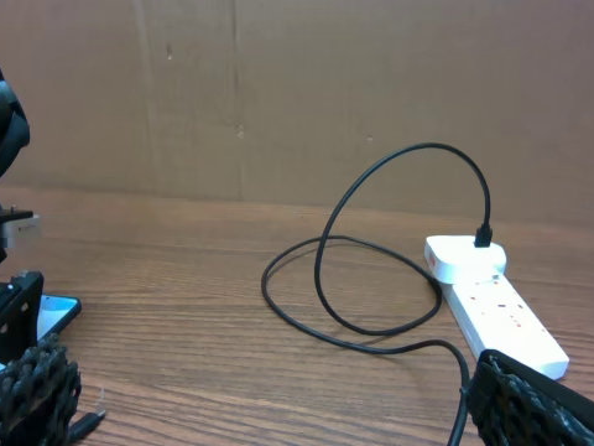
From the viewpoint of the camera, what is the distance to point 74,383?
0.301 feet

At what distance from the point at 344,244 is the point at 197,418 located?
0.969 feet

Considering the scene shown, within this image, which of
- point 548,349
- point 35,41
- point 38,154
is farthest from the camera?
point 38,154

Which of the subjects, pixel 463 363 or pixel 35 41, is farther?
pixel 35 41

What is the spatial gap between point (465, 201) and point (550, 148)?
0.127m

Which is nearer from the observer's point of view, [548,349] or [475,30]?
[548,349]

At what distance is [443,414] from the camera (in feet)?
0.982

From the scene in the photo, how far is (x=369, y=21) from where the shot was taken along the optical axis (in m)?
0.521

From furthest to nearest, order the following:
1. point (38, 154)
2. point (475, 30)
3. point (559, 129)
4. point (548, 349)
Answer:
point (38, 154) → point (559, 129) → point (475, 30) → point (548, 349)

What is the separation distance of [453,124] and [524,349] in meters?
0.338

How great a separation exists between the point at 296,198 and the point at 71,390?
0.559 metres

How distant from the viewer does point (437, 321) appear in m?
0.392

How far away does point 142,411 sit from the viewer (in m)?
0.293

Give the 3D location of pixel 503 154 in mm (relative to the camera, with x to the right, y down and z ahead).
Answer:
(287, -96, 571)

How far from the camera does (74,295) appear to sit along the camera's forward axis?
415 millimetres

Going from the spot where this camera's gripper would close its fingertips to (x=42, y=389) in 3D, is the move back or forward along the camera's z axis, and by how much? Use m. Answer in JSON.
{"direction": "back", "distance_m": 0.018}

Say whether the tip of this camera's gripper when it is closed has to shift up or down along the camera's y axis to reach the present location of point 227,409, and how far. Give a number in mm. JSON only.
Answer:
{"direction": "down", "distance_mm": 105}

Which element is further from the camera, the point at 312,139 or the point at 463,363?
the point at 312,139

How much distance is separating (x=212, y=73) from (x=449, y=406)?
19.85 inches

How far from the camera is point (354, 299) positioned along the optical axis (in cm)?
42.2

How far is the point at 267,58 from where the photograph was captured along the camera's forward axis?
55.7cm

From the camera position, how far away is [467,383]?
314 mm

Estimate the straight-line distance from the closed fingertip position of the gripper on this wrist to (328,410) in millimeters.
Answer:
231

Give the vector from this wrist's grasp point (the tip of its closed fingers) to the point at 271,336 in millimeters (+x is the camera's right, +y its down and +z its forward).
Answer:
(-19, 69, 274)

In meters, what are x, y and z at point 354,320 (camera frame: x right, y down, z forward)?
(0.055, 0.094, 0.391)

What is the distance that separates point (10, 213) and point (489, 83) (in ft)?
1.842

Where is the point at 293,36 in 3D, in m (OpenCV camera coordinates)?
(-0.005, -0.252, 0.540)
